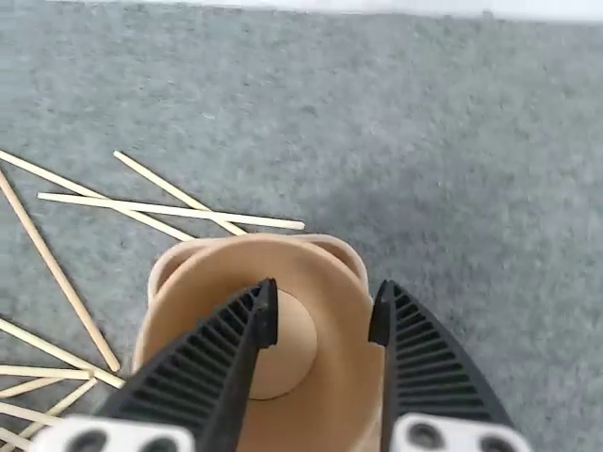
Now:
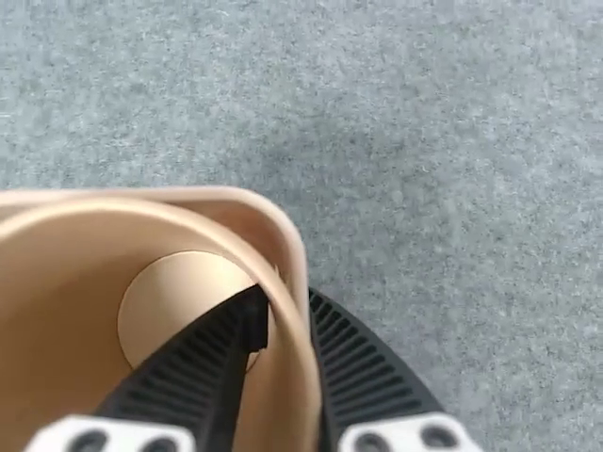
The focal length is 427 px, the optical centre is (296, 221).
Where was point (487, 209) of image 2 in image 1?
[581, 239]
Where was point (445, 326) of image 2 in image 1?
[538, 327]
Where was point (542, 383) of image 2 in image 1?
out of view
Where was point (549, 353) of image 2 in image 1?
out of view
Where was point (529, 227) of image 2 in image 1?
out of view
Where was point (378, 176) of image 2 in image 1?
[492, 200]
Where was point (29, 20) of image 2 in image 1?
[234, 50]
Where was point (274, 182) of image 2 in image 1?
[406, 192]
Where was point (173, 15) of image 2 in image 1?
[341, 59]
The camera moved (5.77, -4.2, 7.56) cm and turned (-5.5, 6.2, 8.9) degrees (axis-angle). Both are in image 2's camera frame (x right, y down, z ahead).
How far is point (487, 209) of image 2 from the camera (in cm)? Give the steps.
In image 1: (581, 239)
Lens distortion: small
Corrected for the turn = (581, 239) rotated by (5.5, -6.2, -8.9) degrees = (516, 160)
Disparity in y = 160 - 209 = -49 px
Pixels from centre = 160 - 221 = -61 px
Depth = (focal length × move down - pixels from centre × move ahead) / disparity = (427 × (-4.2) - (-61) × 7.56) / (-49) = (-1793.4 - (-461.16)) / (-49) = -1332.24 / (-49) = 27.2 cm
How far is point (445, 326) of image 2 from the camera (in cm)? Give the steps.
In image 1: (538, 327)
Lens distortion: small
Corrected for the turn = (538, 327) rotated by (5.5, -6.2, -8.9) degrees = (487, 248)
Disparity in y = 248 - 326 = -78 px
Pixels from centre = 248 - 221 = 27 px
Depth = (focal length × move down - pixels from centre × move ahead) / disparity = (427 × (-4.2) - 27 × 7.56) / (-78) = (-1793.4 - 204.12) / (-78) = -1997.52 / (-78) = 25.6 cm
